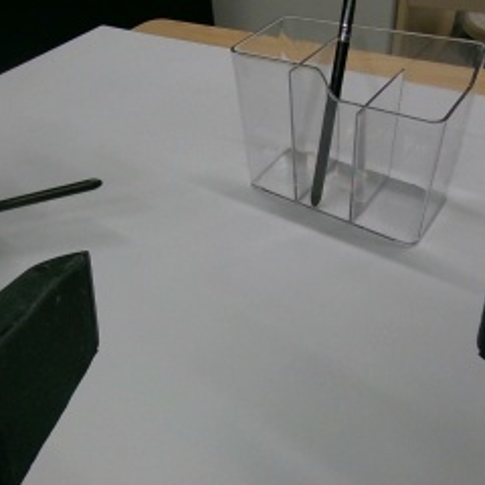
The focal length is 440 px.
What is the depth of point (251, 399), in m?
0.210
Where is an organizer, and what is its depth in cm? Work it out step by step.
Pixel: (407, 93)
Edges: (316, 209), (365, 28)
Size in the image = √((365 − 316)² + (209 − 28)²) = 188 px
Actual size ≈ 11.3 cm
Distance = focal length × actual size / size in the image = 440 × 11.3 / 188 = 26.4 cm
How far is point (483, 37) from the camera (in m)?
1.624
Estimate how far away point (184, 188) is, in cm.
33.4
